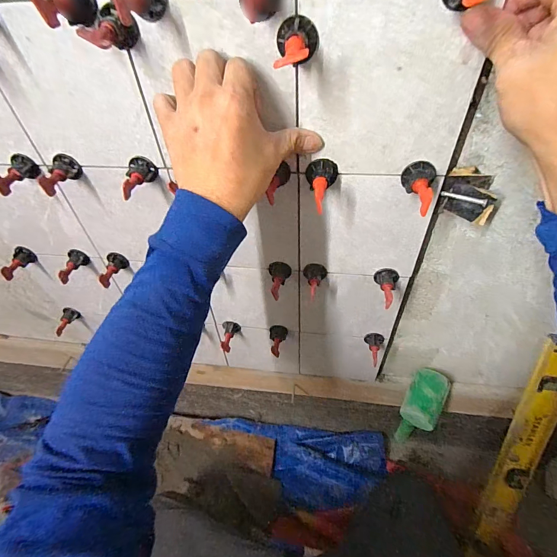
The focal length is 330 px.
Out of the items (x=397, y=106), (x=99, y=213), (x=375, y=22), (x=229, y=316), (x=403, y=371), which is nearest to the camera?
(x=375, y=22)

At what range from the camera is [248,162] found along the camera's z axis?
26.5 cm

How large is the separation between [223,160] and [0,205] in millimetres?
385

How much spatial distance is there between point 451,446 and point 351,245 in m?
0.79

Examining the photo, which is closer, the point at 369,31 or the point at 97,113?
the point at 369,31

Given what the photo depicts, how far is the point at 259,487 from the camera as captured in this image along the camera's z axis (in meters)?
0.89

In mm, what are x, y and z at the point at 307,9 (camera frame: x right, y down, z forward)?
(23, -207, 256)

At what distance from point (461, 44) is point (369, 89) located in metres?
0.07

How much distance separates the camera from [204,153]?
26.4 centimetres

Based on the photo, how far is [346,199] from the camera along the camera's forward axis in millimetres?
374

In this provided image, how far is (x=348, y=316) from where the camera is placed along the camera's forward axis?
20.70 inches

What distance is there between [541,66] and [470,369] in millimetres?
554

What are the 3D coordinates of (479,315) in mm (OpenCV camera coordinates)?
(314, 58, 522)

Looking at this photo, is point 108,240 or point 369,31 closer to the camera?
point 369,31

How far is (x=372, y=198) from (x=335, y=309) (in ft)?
0.67

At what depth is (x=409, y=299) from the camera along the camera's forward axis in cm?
51.1

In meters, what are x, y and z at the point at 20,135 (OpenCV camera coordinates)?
(-0.288, -0.160, 0.372)

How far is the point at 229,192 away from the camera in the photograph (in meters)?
0.26

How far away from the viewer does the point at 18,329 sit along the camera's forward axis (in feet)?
2.51

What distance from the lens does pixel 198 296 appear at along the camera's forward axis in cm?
27.5

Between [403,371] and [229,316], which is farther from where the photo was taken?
[403,371]

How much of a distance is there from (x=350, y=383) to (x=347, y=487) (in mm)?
348

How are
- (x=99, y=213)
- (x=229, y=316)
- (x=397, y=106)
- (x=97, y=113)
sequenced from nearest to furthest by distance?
(x=397, y=106), (x=97, y=113), (x=99, y=213), (x=229, y=316)
